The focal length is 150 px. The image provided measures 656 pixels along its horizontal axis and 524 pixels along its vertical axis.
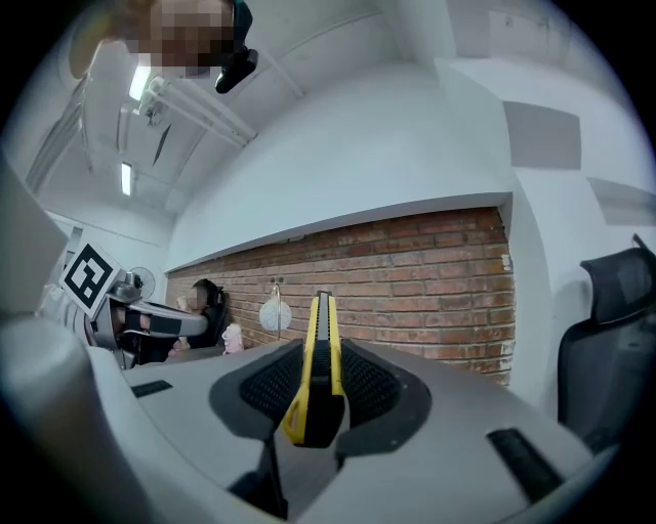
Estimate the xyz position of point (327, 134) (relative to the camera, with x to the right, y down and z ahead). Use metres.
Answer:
(0.011, -0.760, 0.747)

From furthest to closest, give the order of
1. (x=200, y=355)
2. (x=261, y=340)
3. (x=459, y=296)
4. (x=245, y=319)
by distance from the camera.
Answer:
(x=245, y=319) > (x=261, y=340) > (x=200, y=355) > (x=459, y=296)

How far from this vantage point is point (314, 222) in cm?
64.8

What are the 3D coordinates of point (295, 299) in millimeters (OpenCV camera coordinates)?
(-155, 182, 783)

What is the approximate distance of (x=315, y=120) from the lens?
858 mm

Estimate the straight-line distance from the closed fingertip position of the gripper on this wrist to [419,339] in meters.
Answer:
0.551

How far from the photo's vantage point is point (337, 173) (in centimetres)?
64.0

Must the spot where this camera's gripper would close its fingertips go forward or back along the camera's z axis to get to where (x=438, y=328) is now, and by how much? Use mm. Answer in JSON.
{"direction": "forward", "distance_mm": 348}

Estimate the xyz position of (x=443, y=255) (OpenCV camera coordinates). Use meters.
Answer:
(0.438, -0.034, 0.495)

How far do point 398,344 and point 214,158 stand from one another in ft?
10.493

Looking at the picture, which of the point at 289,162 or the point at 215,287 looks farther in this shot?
the point at 215,287

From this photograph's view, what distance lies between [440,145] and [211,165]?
122.94 inches

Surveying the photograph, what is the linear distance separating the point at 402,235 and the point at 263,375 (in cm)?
64.8

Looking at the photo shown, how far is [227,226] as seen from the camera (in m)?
1.105

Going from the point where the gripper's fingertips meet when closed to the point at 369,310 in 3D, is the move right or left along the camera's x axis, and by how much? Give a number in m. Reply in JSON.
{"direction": "right", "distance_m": 0.182}

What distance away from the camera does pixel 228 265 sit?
1222mm

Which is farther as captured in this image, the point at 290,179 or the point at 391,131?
the point at 290,179

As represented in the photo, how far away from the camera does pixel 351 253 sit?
68.4 centimetres

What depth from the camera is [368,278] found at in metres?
0.623

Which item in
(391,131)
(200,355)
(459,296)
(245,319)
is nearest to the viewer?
(459,296)

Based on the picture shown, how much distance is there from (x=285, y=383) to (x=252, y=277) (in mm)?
1041

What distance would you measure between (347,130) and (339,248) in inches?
25.65

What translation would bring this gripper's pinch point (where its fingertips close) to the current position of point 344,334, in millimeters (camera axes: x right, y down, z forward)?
(88, 242, 512)

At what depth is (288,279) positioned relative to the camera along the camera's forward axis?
32.86 inches

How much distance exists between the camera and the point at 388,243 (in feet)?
2.000

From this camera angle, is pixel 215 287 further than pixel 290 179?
Yes

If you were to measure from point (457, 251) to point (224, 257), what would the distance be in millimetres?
1635
